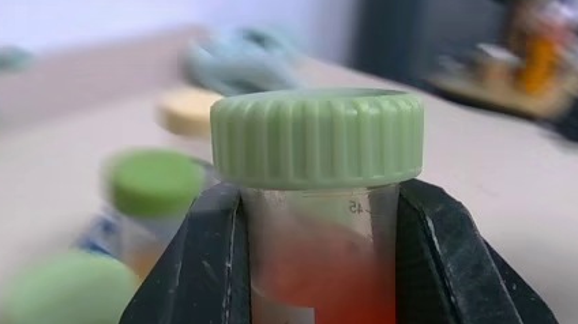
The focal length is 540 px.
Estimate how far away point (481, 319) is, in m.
0.061
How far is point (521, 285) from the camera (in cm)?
6.7
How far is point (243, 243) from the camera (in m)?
0.083
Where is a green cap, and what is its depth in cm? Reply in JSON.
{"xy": [348, 138], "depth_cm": 7.4}
